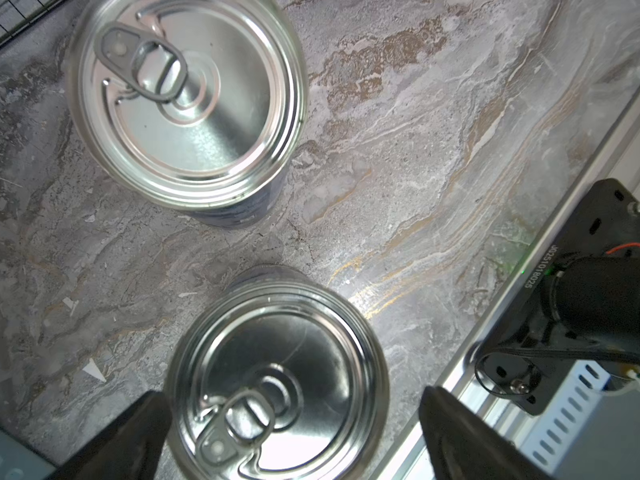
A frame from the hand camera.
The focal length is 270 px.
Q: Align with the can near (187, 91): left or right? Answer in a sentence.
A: To bring the tool in line with the can near (187, 91), nudge it left.
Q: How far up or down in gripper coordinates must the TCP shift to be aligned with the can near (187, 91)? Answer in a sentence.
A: The TCP, moving up or down in the tool frame to center on the can near (187, 91), needs to go 9.1 cm up.
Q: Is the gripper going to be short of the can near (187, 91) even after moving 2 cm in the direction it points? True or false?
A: true
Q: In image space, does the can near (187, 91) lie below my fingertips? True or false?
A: False.
